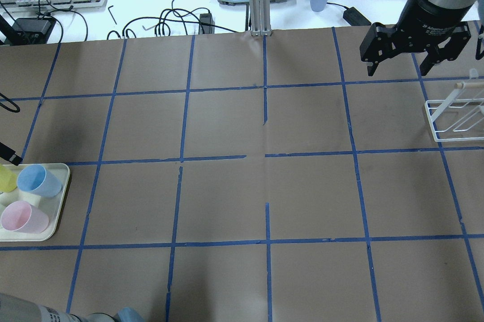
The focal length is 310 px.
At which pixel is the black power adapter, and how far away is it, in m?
(352, 15), 1.164 m
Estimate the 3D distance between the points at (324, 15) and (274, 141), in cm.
61.9
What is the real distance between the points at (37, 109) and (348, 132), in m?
0.968
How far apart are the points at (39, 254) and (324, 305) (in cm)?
72.4
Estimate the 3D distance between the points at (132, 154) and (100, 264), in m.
0.304
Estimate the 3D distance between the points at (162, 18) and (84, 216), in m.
0.793
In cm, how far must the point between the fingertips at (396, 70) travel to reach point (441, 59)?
7.1
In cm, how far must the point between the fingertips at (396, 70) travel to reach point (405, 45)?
9.1
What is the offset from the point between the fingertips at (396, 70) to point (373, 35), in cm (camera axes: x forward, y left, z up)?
-8.5, 7.2, 2.8
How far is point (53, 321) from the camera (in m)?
0.403
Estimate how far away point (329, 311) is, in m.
0.714
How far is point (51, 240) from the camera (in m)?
0.811
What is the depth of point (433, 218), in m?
0.789
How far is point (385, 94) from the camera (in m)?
0.945
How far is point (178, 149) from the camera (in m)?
0.906
